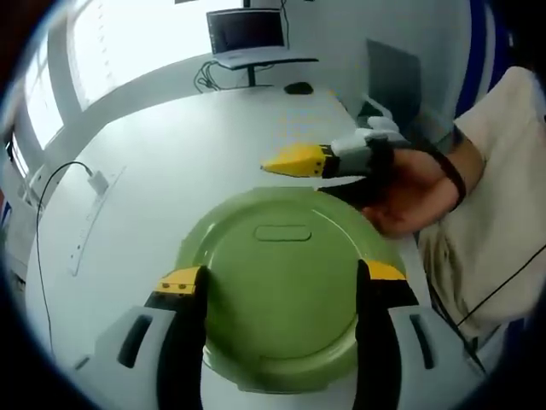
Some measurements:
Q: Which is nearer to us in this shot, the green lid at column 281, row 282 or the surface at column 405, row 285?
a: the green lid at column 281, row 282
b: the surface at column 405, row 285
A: b
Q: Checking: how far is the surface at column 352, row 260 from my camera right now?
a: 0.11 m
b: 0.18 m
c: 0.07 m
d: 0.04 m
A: a
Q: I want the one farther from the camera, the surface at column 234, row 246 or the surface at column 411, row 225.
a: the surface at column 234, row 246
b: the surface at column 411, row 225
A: b
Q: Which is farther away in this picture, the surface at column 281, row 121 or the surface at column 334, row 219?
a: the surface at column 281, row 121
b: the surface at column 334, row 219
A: a
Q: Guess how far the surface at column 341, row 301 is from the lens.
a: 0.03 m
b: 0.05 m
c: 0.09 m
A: c
